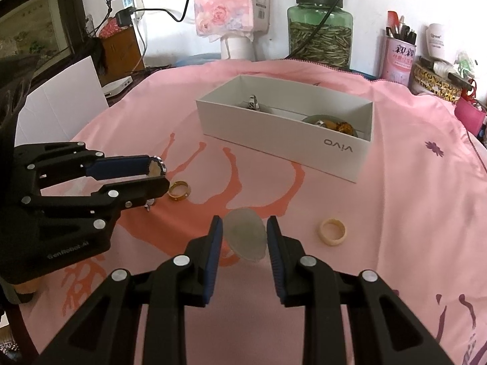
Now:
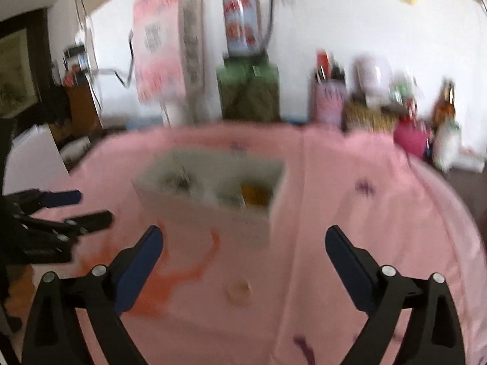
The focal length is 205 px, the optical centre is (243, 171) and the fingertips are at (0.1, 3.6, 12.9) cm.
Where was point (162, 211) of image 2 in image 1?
[230, 136]
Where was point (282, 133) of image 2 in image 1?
[354, 81]
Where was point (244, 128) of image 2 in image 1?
[318, 68]
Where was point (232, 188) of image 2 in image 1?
[313, 118]
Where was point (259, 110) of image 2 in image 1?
[332, 54]
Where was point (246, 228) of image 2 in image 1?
[336, 158]
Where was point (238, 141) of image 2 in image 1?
[311, 78]
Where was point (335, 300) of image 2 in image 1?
[424, 251]
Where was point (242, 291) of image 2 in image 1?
[335, 230]
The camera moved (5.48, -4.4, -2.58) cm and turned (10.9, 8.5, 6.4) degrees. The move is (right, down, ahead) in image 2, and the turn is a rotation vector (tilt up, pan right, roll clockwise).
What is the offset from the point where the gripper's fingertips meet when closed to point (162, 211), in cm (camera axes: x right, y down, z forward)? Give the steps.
Match in image 1: (230, 136)
Lens distortion: too large to triangulate
Estimated depth ≈ 24.4 cm
Right of the camera ≈ -10.3 cm
Down from the camera ≈ 5.1 cm
Offset = (right, down, depth) − fingertips = (-10.3, 5.1, 24.4) − (0.1, 3.6, 12.9) = (-10.4, 1.5, 11.5) cm
Would the fingertips close on that exact spot? no
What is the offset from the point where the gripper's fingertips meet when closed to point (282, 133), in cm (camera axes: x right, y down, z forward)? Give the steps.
Match in image 1: (354, 81)
Lens distortion: too large to triangulate
Estimated depth ≈ 36.4 cm
Right of the camera ≈ 7.1 cm
Down from the camera ≈ -6.9 cm
Offset = (right, down, depth) − fingertips = (7.1, -6.9, 36.4) − (0.1, 3.6, 12.9) = (7.0, -10.5, 23.5) cm
Would the fingertips close on that exact spot? no
